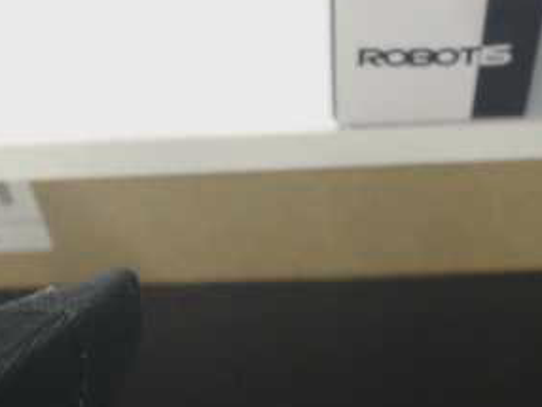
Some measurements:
the spot at pixel column 359, row 233 / the spot at pixel column 472, row 231 distance (centimeters): 3.6
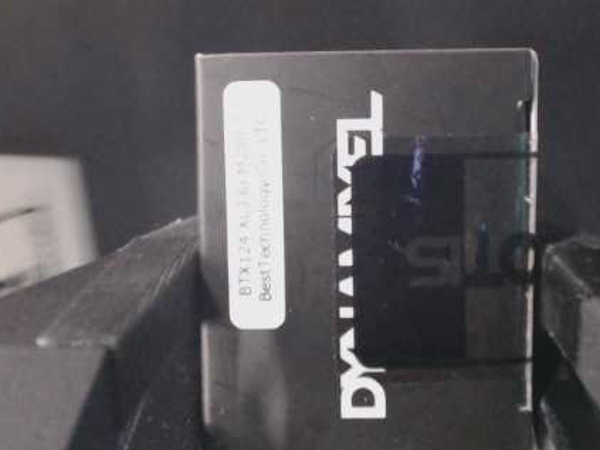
the spot at pixel column 458, row 212 / the spot at pixel column 424, row 134 distance (centimeters): 1.2
